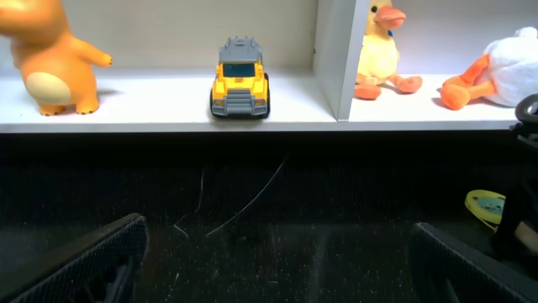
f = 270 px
Along the line the hand is pointing, how far ahead of the fingertips does the yellow truck at x=239, y=80 lie? Answer in centimeters. No need to be exact. Digits only. -> 21
Tell me how the hand must move, in its own frame, to be at the yellow duck at x=378, y=50. Answer in centimeters. No need to be exact. Digits only. Positive means right and down and forward. -> 12, -4, 30
What vertical correction in the tool frame aligns the tool tip with the white duck at x=504, y=62? Answer in centimeters. No need to be exact. Digits only. Positive means down. -> -3
Which horizontal and vertical shift centers the end effector on the yellow truck at x=239, y=80? Answer in centimeters. No need to be exact. Digits only. Use signs: + is right and down. -> -4, -2
Is the gripper to the left of the white duck at x=504, y=62 in the image? (Y/N) -> Y.
Guess how far the white duck at x=504, y=62 is from the lens. Answer in centimeters. No need to be exact. Digits only. -> 30
